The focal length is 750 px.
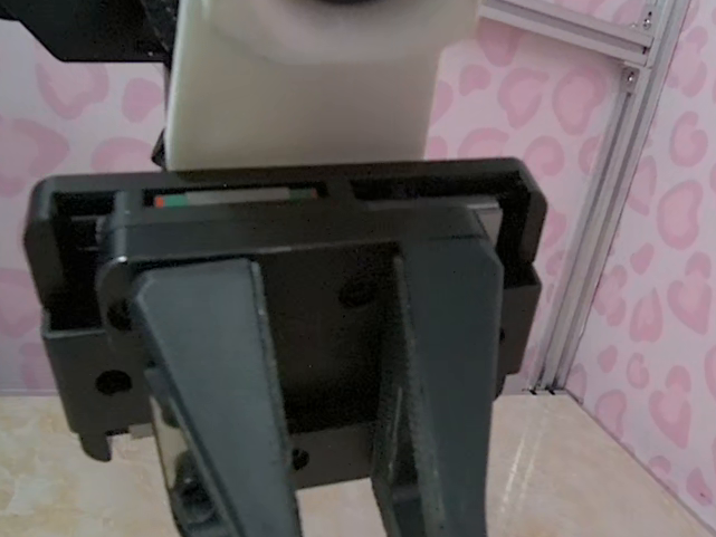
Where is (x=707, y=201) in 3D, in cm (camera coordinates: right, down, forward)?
(37.8, -6.7, 76.8)

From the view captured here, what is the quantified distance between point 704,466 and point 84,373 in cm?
72.9

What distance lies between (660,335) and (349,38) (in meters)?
0.787

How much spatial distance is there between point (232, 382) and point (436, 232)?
0.049 m

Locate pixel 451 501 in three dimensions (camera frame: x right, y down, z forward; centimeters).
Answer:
(1.6, 3.5, 11.8)

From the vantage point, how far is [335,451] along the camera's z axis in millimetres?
172

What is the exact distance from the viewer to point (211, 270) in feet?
0.443

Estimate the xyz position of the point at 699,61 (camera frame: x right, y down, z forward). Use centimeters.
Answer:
(37.9, -21.2, 79.7)

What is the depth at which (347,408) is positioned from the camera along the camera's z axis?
0.172 meters

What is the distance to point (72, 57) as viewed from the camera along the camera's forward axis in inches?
8.63

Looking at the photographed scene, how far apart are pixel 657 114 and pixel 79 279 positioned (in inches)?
32.26

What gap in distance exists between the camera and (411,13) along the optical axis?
0.113 m

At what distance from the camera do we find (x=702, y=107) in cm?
78.7

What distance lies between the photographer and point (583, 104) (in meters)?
0.853

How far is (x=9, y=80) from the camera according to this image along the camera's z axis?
681 millimetres

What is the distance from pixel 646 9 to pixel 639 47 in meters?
0.047

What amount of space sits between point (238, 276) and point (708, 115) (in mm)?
774

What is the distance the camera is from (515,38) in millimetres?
800
